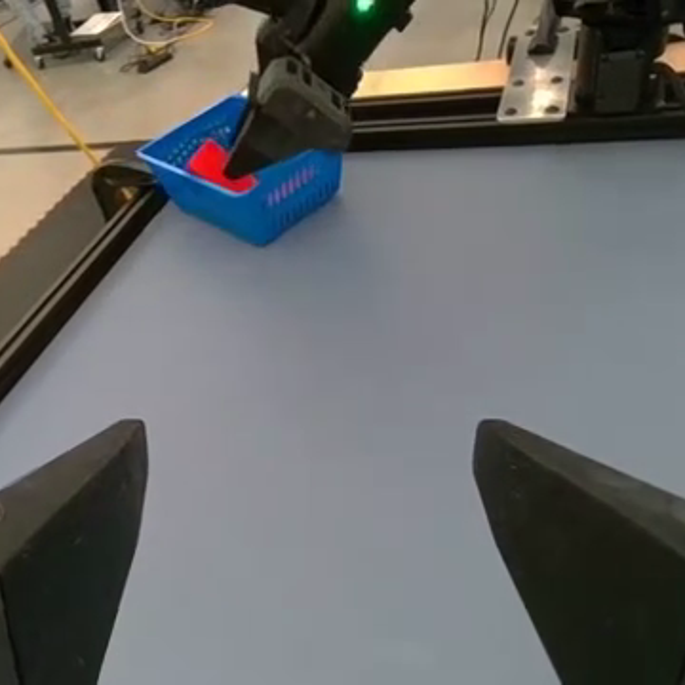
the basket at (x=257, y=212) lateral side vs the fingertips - Left
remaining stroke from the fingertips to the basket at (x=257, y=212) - 363 millimetres
